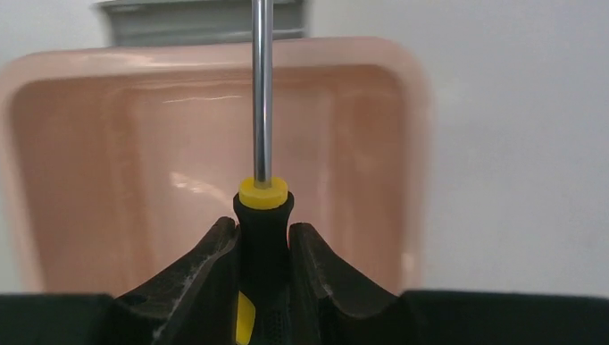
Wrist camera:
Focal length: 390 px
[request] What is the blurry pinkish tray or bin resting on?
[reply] A pale grey or white surface
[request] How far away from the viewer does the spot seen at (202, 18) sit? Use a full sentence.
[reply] Seen from the camera, the spot seen at (202, 18) lies at a depth of 297 millimeters.
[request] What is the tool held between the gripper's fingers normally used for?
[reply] Turning screws
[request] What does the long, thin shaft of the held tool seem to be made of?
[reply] It seems to be made of shiny metal.
